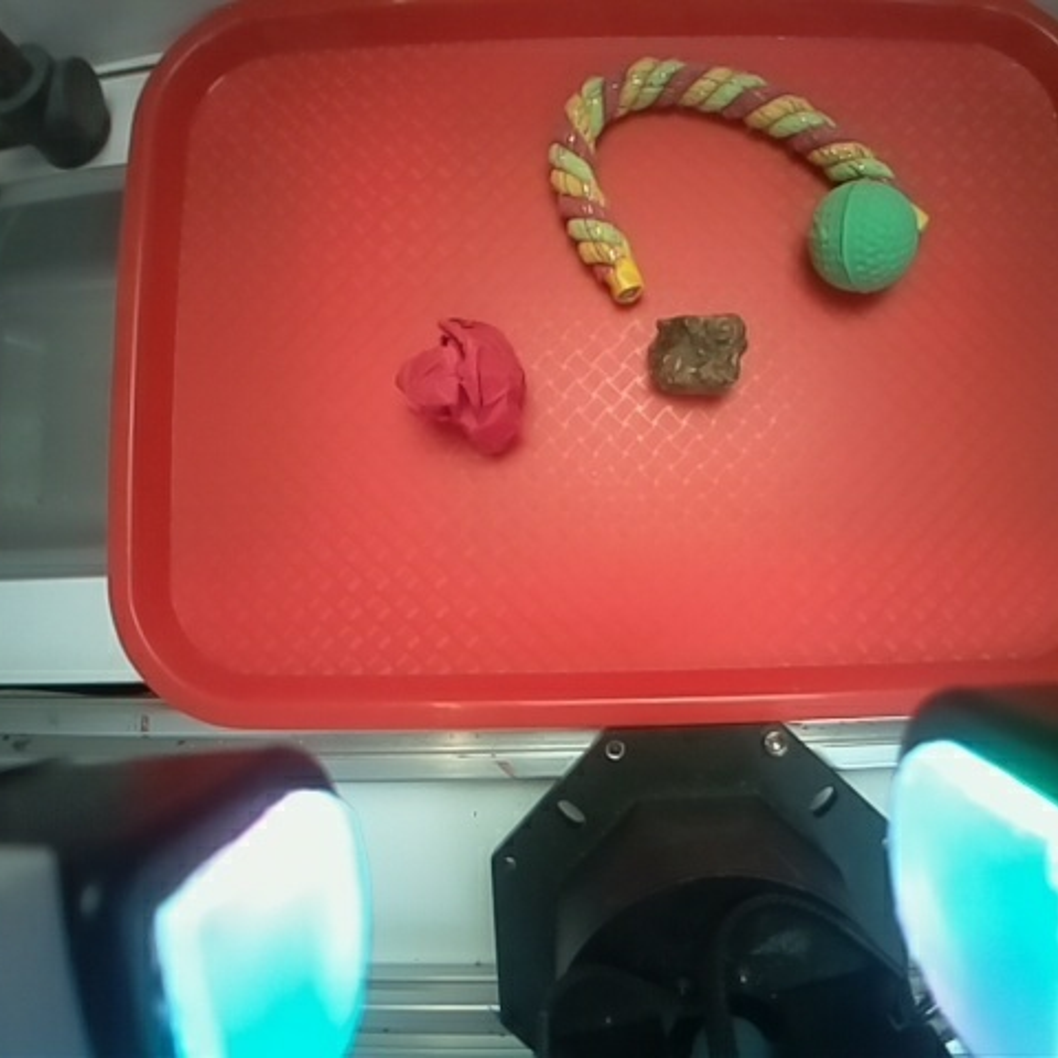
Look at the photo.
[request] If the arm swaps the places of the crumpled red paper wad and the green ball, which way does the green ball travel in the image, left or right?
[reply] left
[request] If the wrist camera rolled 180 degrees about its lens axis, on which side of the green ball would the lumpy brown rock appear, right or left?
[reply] right
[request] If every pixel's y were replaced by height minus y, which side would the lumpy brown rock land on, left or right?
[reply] right
